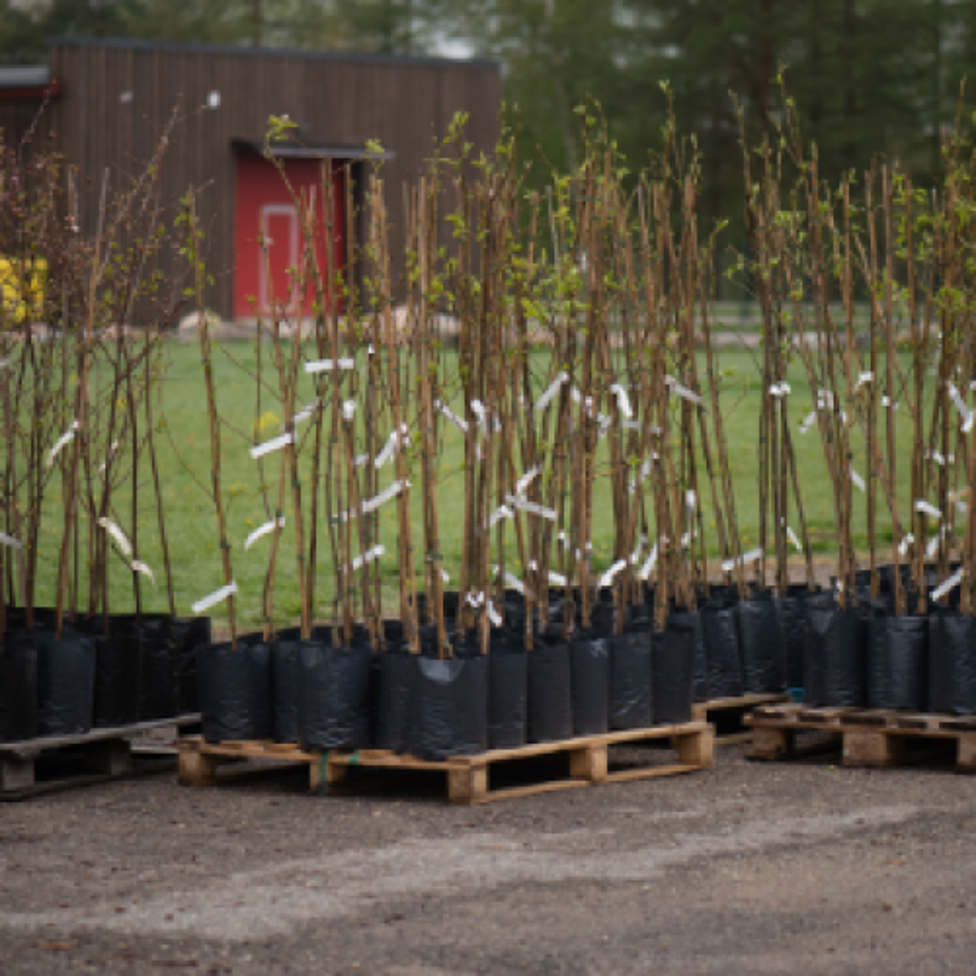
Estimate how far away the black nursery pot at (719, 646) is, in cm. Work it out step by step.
Endpoints: (718, 608), (726, 696)
Real span ≈ 32.2 cm
Apparent span = √((726 − 718)² + (696 − 608)²) = 88 px
Focal length ≈ 3240 px
Distance from the camera = focal length × real span ÷ apparent span = 3240 × 32.2 ÷ 88 = 1185.5 cm
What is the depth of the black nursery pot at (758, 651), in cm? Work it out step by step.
Endpoints: (756, 599), (764, 692)
Real span ≈ 34.9 cm
Apparent span = √((764 − 756)² + (692 − 599)²) = 93 px
Distance from the camera = focal length × real span ÷ apparent span = 3240 × 34.9 ÷ 93 = 1215.9 cm
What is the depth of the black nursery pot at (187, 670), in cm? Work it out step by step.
Endpoints: (190, 617), (190, 712)
Real span ≈ 33.0 cm
Apparent span = 712 − 617 = 95 px
Distance from the camera = focal length × real span ÷ apparent span = 3240 × 33.0 ÷ 95 = 1125.5 cm
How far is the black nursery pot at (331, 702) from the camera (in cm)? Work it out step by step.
Endpoints: (335, 647), (334, 750)
Real span ≈ 31.3 cm
Apparent span = √((335 − 334)² + (750 − 647)²) = 103 px
Distance from the camera = focal length × real span ÷ apparent span = 3240 × 31.3 ÷ 103 = 984.6 cm
